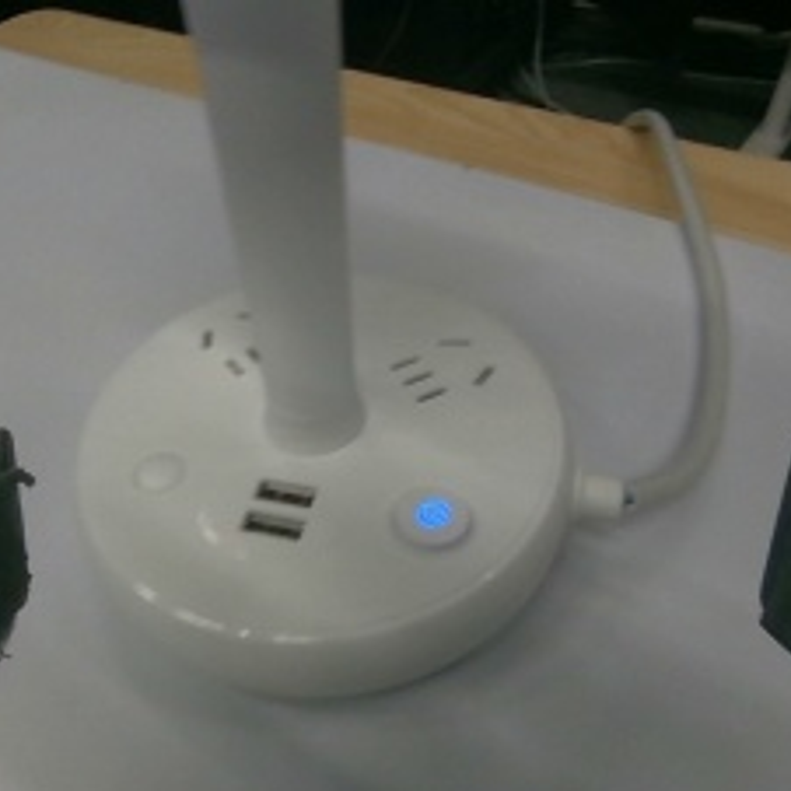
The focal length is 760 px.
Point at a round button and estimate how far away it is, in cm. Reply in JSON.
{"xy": [432, 512], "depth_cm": 15.9}
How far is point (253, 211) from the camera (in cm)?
13.2
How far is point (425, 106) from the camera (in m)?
0.386
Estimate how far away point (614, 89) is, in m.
1.749
